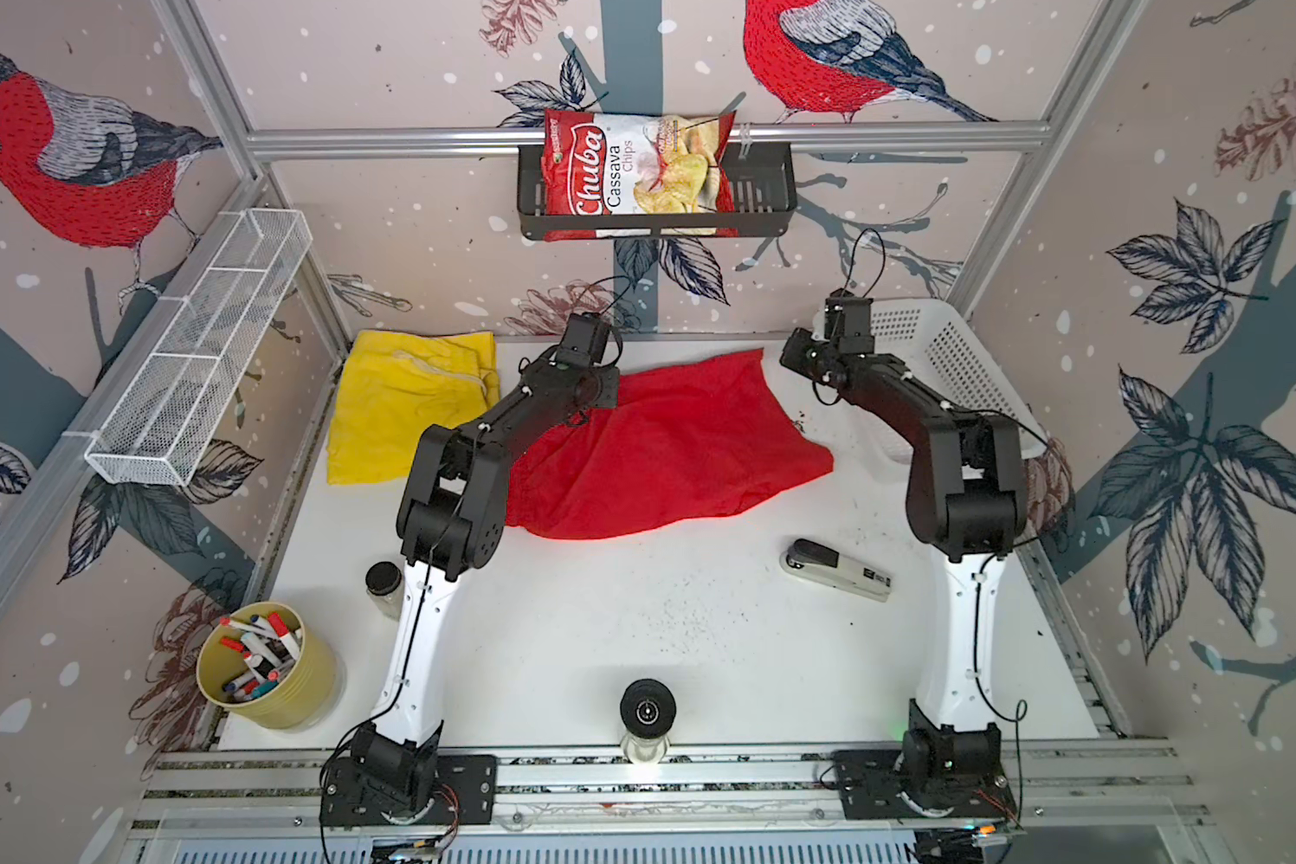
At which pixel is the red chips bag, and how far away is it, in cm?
(592, 162), 90.3 cm
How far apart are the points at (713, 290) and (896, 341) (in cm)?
35.9
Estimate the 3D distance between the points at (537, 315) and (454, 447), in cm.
66.2
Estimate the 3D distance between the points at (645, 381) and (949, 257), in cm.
61.3
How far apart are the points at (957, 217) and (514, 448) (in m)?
0.897
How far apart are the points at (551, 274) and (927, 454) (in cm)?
76.8
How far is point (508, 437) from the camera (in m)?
0.659
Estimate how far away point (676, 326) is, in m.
1.277
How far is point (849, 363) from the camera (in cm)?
82.6
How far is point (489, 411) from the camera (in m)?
0.693
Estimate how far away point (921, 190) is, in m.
1.065
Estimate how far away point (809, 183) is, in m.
1.062
